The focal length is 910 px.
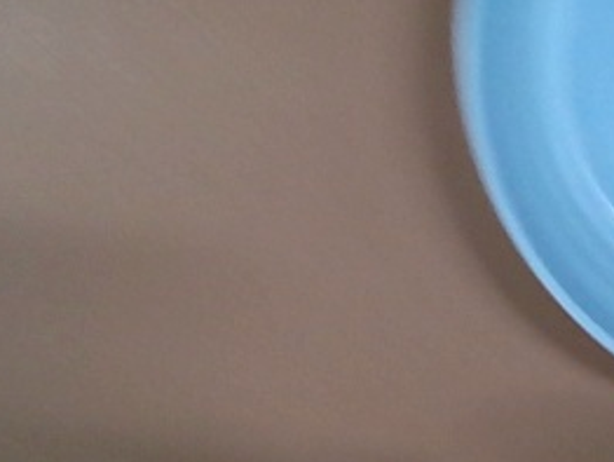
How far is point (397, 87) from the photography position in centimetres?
25.7

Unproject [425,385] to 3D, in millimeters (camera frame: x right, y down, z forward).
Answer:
(34, 44, 256)

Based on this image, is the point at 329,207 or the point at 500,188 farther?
the point at 329,207

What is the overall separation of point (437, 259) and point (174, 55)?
0.094 meters

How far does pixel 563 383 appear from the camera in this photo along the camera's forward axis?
0.250m

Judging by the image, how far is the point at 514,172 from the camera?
0.237m

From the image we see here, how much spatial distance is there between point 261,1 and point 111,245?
81mm

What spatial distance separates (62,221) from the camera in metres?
0.269

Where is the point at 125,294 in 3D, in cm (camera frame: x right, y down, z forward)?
(-5.1, 1.8, 26.7)

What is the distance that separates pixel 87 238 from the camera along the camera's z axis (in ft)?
0.879

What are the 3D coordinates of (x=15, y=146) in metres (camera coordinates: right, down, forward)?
(-0.081, -0.024, 0.271)

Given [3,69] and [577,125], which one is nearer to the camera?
[577,125]

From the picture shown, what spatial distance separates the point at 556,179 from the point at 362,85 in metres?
0.061

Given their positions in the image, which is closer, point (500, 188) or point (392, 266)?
point (500, 188)

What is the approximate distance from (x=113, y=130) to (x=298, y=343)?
0.080 m

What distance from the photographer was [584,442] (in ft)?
0.819

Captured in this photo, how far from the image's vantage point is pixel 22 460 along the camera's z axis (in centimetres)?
27.0

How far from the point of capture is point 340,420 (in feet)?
0.848

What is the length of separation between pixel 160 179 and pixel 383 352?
3.14 inches

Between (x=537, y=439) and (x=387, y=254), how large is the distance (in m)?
0.068

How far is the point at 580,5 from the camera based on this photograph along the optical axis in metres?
0.246
